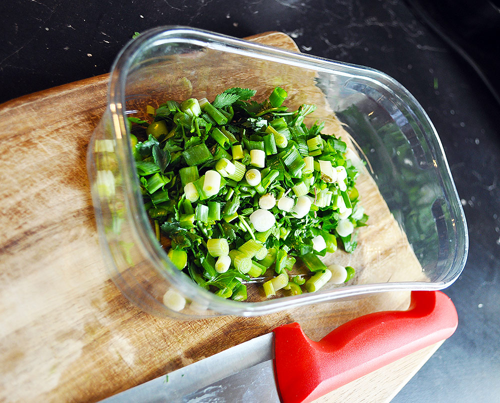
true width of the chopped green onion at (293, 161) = 1 centimetre
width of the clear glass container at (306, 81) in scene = 16 centimetres
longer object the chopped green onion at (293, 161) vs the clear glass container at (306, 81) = the clear glass container
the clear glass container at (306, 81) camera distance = 37 centimetres
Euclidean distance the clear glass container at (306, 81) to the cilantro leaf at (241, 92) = 5 centimetres
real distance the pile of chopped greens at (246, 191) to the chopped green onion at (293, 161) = 3 centimetres
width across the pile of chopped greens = 11 centimetres
